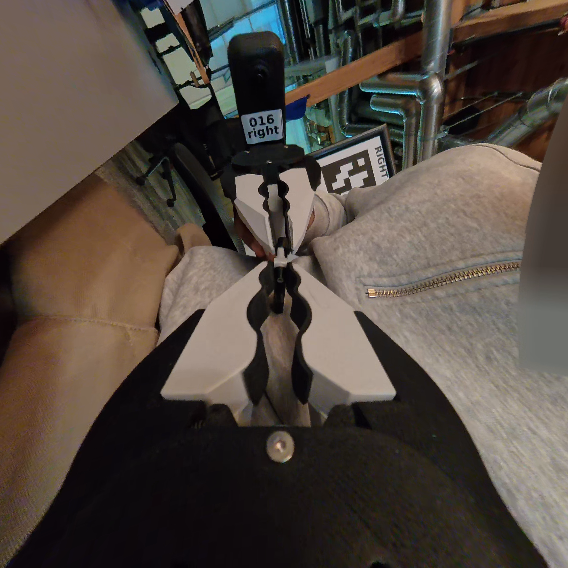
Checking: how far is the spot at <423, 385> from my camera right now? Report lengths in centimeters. 6.7 cm
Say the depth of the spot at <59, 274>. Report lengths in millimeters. 123 mm
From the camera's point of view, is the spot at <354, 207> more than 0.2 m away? yes
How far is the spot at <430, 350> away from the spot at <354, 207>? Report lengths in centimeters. 25.2 cm
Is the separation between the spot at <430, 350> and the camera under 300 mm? yes
